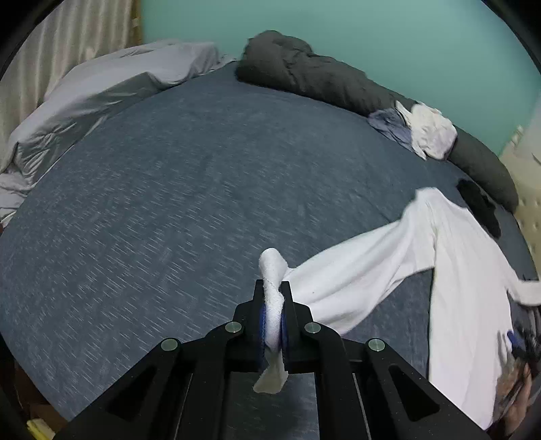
Comparing point (110, 172) with point (171, 80), the nearer to the camera is point (110, 172).
Taking depth into account, point (366, 215) and point (110, 172) are 446 millimeters apart.
Of point (422, 332) and point (372, 88), nearest the camera position is point (422, 332).
The actual distance between point (422, 332) and point (372, 88) is close to 834 millimeters.
